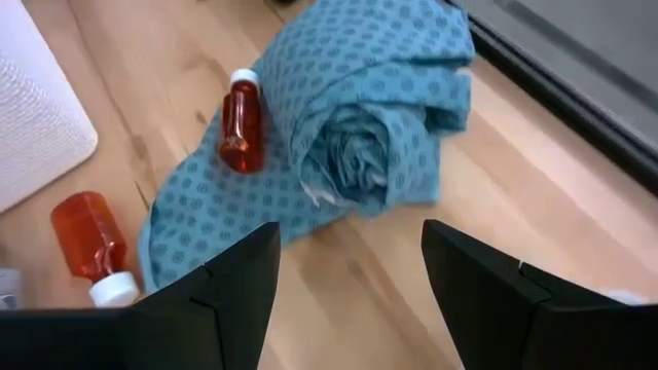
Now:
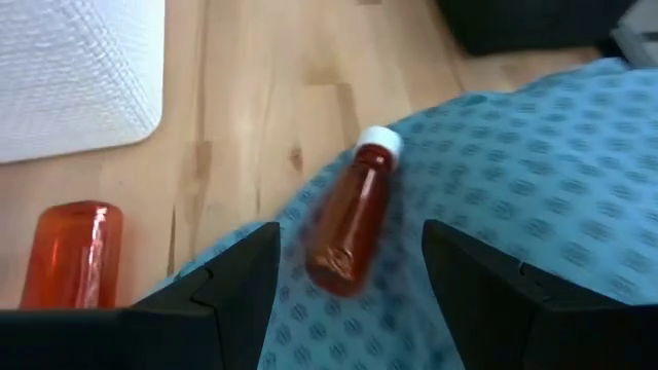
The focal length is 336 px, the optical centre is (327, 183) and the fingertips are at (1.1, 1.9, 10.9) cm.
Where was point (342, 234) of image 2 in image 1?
[234, 130]
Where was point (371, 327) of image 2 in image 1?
[278, 176]
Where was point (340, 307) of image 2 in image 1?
[258, 178]
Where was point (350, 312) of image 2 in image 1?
[264, 177]
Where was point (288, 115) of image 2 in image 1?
[182, 95]
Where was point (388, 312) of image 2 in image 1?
[284, 165]
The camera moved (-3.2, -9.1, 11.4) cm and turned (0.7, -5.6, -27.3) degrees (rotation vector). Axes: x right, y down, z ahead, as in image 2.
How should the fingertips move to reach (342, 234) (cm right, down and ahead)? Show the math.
In image 1: (234, 130)
Lens distortion: small
With the camera's turn undone = (234, 130) rotated by (-0.7, 5.6, 27.3) degrees = (300, 107)
Shift in y = 107 − 234 = -127 px
Pixels from centre = 107 − 183 = -76 px
Depth = (focal length × move down − pixels from centre × move ahead) ÷ shift = (336 × (-9.1) − (-76) × 11.4) ÷ (-127) = (-3057.6 − (-866.4)) ÷ (-127) = -2191.2 ÷ (-127) = 17.3 cm
Right of the camera = (x − centre x) × depth ÷ focal length = (342 − 327) × 17.3 ÷ 336 = 0.8 cm
Down from the camera = (y − centre y) × depth ÷ focal length = (234 − 183) × 17.3 ÷ 336 = 2.6 cm
Offset = (right, down, depth) − fingertips = (0.8, 2.6, 17.3) − (1.1, 1.9, 10.9) = (-0.3, 0.7, 6.4) cm
Between the fingers? no
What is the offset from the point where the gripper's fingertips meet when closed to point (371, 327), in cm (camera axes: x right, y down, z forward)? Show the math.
In image 1: (278, 176)
Lens distortion: small
With the camera's turn undone = (278, 176) rotated by (-0.7, 5.6, 27.3) degrees = (318, 166)
Shift in y = 166 − 327 = -161 px
Pixels from centre = 166 − 183 = -17 px
Depth = (focal length × move down − pixels from centre × move ahead) ÷ shift = (336 × (-9.1) − (-17) × 11.4) ÷ (-161) = (-3057.6 − (-193.8)) ÷ (-161) = -2863.8 ÷ (-161) = 17.8 cm
Right of the camera = (x − centre x) × depth ÷ focal length = (371 − 327) × 17.8 ÷ 336 = 2.3 cm
Down from the camera = (y − centre y) × depth ÷ focal length = (327 − 183) × 17.8 ÷ 336 = 7.6 cm
Offset = (right, down, depth) − fingertips = (2.3, 7.6, 17.8) − (1.1, 1.9, 10.9) = (1.2, 5.7, 6.9) cm
Between the fingers? no
